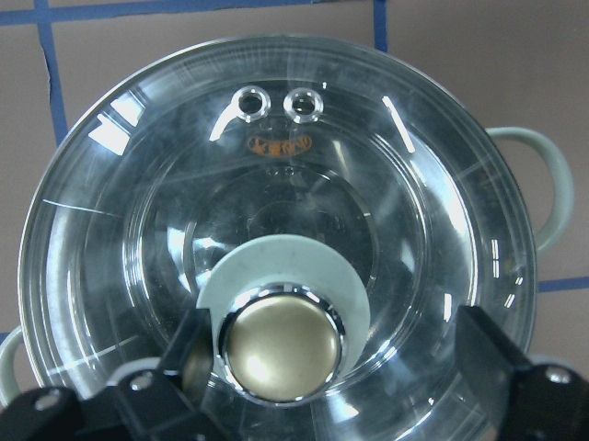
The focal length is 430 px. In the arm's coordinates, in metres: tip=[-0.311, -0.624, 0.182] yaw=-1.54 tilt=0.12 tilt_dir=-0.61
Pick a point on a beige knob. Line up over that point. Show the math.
Beige knob: at (282, 344)
Where the gripper would land: (332, 323)
Error right in the image ≈ -0.019 m
Error up in the image ≈ -0.001 m
Image right, in the arm's axes = (cos(yaw), sin(yaw)) = (cos(-1.54), sin(-1.54)) = (0.031, -1.000)
Image up, in the arm's axes = (-sin(yaw), cos(yaw)) = (1.000, 0.031)
Move = error right * image right + error up * image up = -0.019 * (0.031, -1.000) + (-0.001) * (1.000, 0.031) = (-0.002, 0.019) m
Target = tip + move = (-0.311, -0.624) + (-0.002, 0.019) = (-0.313, -0.605) m
Length of the move = sqrt((-0.002)^2 + 0.019^2) = 0.019 m
Lined up before moving (within 0.02 m)? 0.019 < 0.02, so yes
